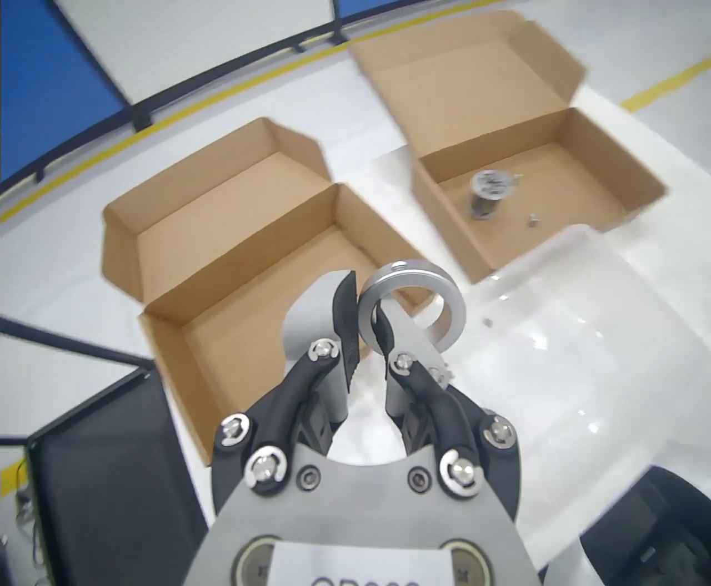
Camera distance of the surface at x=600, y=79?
1537 mm
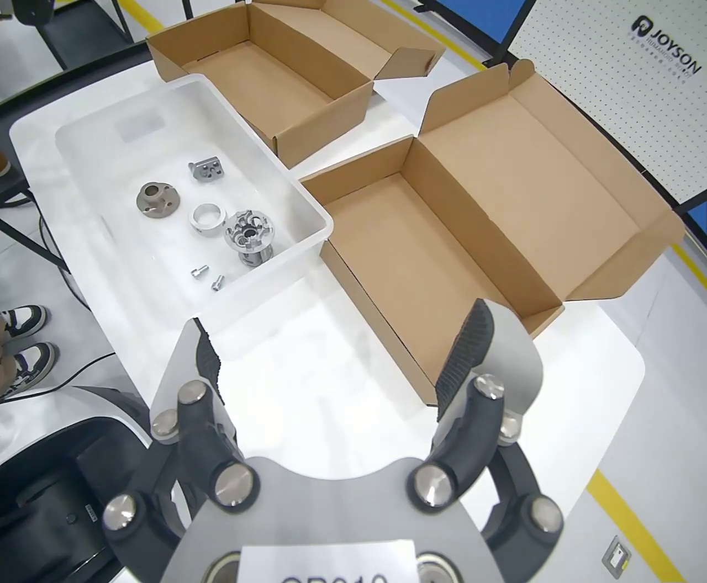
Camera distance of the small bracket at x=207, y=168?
377 mm
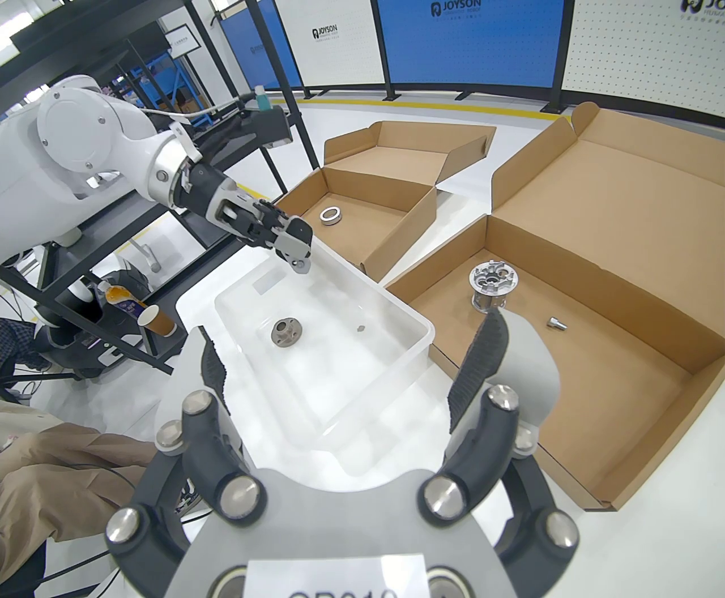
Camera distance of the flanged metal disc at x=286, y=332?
447 mm
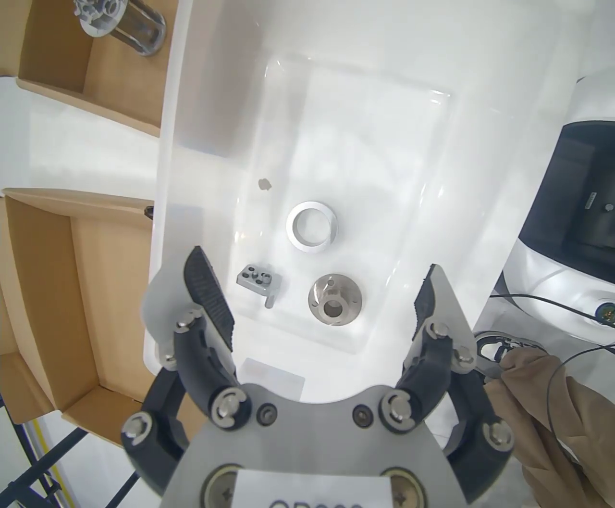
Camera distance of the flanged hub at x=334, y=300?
227 mm
